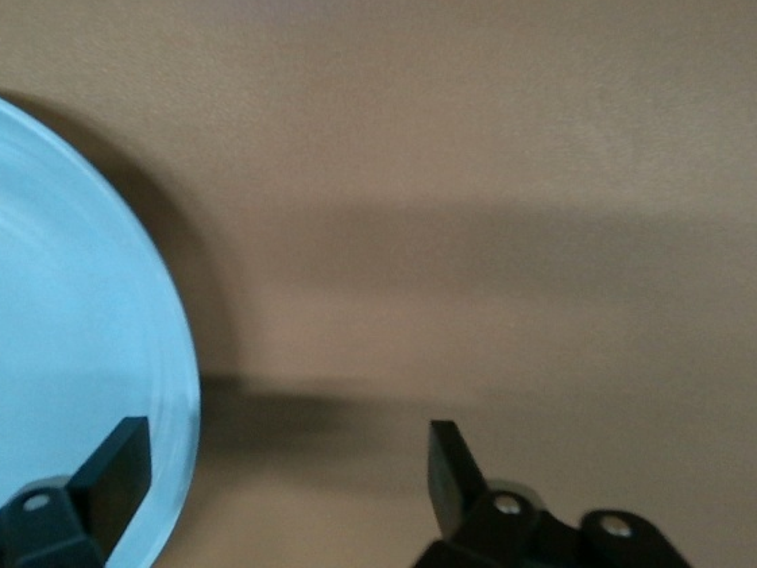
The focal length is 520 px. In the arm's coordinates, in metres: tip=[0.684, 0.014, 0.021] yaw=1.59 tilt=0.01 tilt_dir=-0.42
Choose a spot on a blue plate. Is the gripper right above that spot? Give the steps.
Blue plate: at (42, 331)
Where the gripper would land: (297, 408)
Gap right in the picture ≈ -0.084 m
Gap up in the picture ≈ 0.031 m
Picture right, in the arm's axes = (cos(yaw), sin(yaw)) = (cos(1.59), sin(1.59)) = (-0.019, 1.000)
Picture up, in the arm's axes = (-sin(yaw), cos(yaw)) = (-1.000, -0.019)
Move = gap right × picture right + gap up × picture up = -0.084 × (-0.019, 1.000) + 0.031 × (-1.000, -0.019) = (-0.029, -0.085) m
Target = tip + move = (0.684, 0.014) + (-0.029, -0.085) = (0.655, -0.071) m
Length of the move = √((-0.029)² + (-0.085)²) = 0.090 m
Lined up (within 0.02 m)? 0.090 ≥ 0.02, so no
